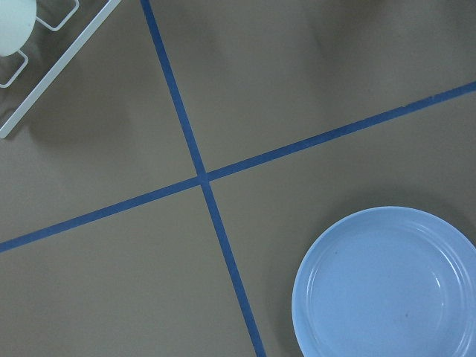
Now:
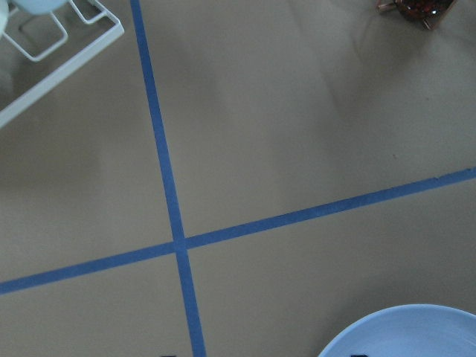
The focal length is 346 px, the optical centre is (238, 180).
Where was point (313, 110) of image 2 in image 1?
[301, 55]
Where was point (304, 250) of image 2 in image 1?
[298, 174]
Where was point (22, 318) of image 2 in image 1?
[96, 241]
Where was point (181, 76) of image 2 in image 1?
[184, 33]
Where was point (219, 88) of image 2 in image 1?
[219, 42]
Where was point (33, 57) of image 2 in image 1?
[53, 27]
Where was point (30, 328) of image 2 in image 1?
[103, 247]
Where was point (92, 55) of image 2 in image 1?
[103, 19]
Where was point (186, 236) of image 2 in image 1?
[207, 171]
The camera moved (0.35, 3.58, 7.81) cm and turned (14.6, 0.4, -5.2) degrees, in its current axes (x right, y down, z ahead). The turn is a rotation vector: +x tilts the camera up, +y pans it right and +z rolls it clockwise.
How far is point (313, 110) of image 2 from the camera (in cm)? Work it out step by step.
Same point in image 1: (301, 55)
Lens distortion: small
Corrected for the turn = (301, 55) rotated by (-14.6, -0.4, 5.2) degrees = (302, 154)
Parallax in y = 154 - 110 = 44 px
Pixels from centre = 154 - 180 = -26 px
Depth = (focal length · move down - pixels from centre · move ahead) / parallax = (346 · 3.58 - (-26) · 7.81) / 44 = (1238.68 - (-203.06)) / 44 = 1441.74 / 44 = 32.8 cm
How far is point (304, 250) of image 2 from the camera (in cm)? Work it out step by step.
Same point in image 1: (298, 174)
Lens distortion: small
Corrected for the turn = (298, 174) rotated by (-14.6, -0.4, 5.2) degrees = (294, 269)
Parallax in y = 269 - 250 = 19 px
Pixels from centre = 269 - 180 = 89 px
Depth = (focal length · move down - pixels from centre · move ahead) / parallax = (346 · 3.58 - 89 · 7.81) / 19 = (1238.68 - 695.09) / 19 = 543.59 / 19 = 28.6 cm
